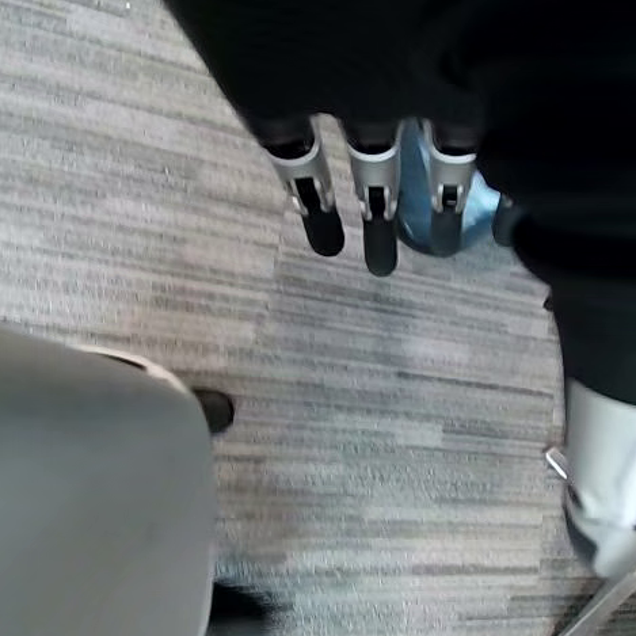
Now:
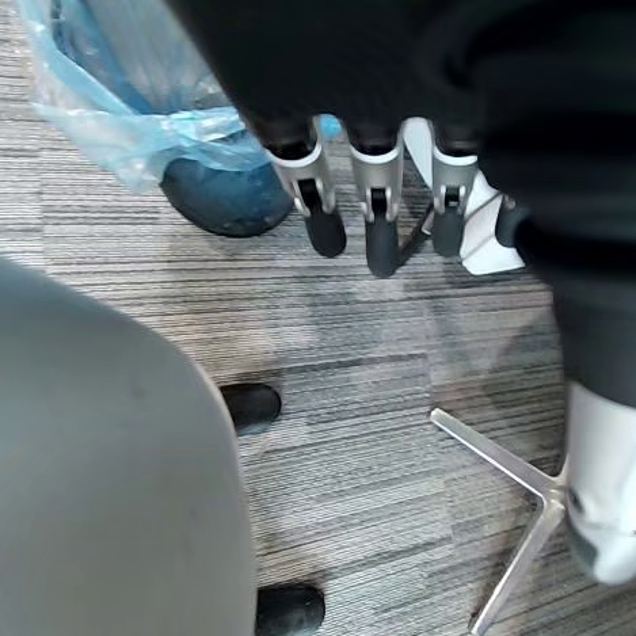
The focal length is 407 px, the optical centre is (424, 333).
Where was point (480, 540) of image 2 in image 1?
[562, 580]
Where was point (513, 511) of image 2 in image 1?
hidden
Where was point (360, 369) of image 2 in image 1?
[495, 393]
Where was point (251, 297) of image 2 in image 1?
[424, 308]
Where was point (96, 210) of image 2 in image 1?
hidden
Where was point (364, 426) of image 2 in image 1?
[487, 446]
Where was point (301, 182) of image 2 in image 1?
on the gripper
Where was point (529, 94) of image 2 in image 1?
on the gripper
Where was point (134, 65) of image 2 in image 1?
hidden
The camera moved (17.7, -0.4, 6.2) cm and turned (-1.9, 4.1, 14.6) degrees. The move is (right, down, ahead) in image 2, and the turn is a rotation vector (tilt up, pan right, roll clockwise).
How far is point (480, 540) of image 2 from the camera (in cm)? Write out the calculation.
Match in image 1: (562, 580)
Lens distortion: small
Corrected for the turn = (562, 580) rotated by (1.9, -4.1, -14.6) degrees = (582, 519)
Disparity in x = 582 − 480 = 102 px
Pixels from centre = 582 − 424 = 158 px
Depth = (focal length × move right − pixels from centre × move ahead) / disparity = (407 × 17.7 − 158 × 6.2) / 102 = (7203.9 − 979.6) / 102 = 6224.3 / 102 = 61.0 cm
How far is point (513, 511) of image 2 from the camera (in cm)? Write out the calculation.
Match in image 1: hidden, so can't triangulate
Estimated depth ≈ 64.6 cm
